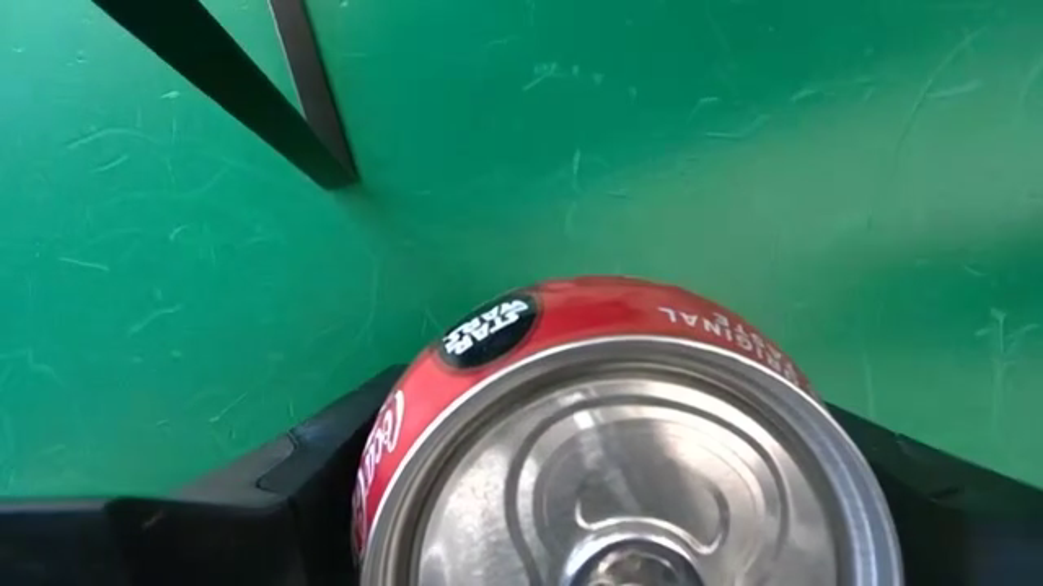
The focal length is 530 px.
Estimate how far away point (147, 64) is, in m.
0.170
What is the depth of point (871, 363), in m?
0.184
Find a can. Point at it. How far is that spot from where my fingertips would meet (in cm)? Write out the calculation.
Where the fingertips would meet: pixel (575, 390), depth ≈ 11.0 cm
Can: pixel (610, 446), depth ≈ 6.1 cm
Forward = object depth - fingertip depth = 6.1 - 11.0 = -4.9 cm
Right of the fingertips ≈ 0.0 cm
Down from the fingertips ≈ -0.2 cm
Straight-line distance = √(forward² + right² + down²) = √((-4.9)² + 0.0² + (-0.2)²) = 4.9 cm
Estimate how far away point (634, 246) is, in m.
0.180
